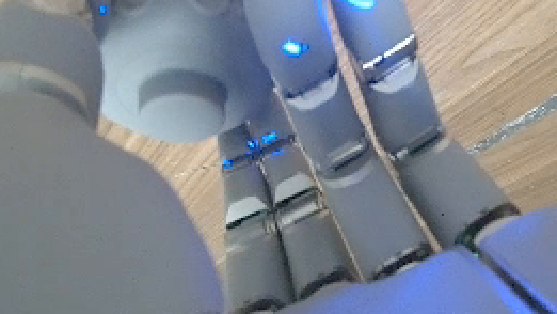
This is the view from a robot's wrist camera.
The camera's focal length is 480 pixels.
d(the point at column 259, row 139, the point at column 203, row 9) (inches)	1.6
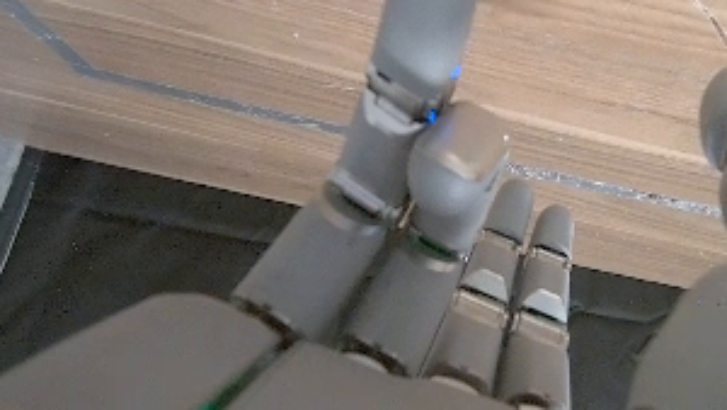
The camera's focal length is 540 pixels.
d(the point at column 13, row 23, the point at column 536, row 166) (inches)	13.5
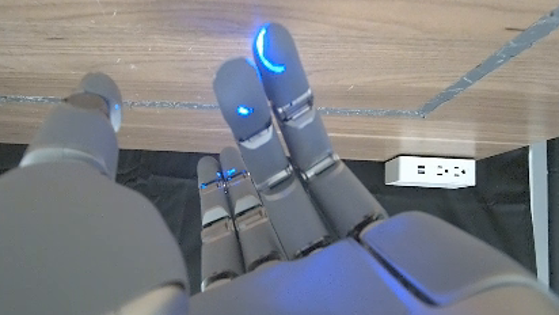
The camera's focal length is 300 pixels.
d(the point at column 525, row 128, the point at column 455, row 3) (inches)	11.5
